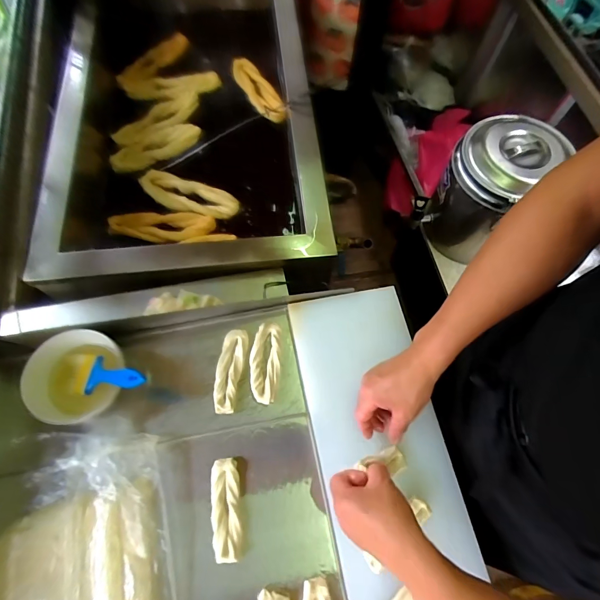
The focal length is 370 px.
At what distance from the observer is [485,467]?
0.443 meters

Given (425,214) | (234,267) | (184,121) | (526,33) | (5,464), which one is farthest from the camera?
(526,33)

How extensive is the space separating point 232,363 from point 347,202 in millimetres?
1250

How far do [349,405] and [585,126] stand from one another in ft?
3.647

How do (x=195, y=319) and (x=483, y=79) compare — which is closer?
(x=195, y=319)

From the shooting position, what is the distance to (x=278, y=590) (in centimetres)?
46.6

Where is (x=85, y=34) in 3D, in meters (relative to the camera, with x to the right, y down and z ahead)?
(-0.594, -0.735, 1.010)

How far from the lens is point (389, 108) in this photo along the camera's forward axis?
1.482m

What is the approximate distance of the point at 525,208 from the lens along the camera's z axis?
366 mm

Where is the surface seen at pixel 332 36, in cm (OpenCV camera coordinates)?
(9.7, -78.6, 109.2)

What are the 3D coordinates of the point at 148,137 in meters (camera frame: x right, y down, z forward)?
(-0.370, -0.396, 0.891)

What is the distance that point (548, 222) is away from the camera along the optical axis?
0.346 meters

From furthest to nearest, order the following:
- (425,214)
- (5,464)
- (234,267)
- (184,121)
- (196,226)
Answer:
(425,214) > (184,121) > (196,226) > (234,267) > (5,464)

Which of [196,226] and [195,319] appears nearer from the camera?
[195,319]

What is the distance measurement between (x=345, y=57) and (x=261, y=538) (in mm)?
1284

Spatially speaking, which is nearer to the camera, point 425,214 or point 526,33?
point 425,214

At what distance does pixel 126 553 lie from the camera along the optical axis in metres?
0.454

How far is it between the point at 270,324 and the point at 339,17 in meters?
0.986

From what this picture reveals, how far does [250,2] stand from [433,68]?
2.791ft

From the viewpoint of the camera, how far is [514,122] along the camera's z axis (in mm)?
938

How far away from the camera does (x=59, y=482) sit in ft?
1.583

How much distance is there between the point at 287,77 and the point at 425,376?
4.407 feet

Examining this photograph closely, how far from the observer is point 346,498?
40.7 cm
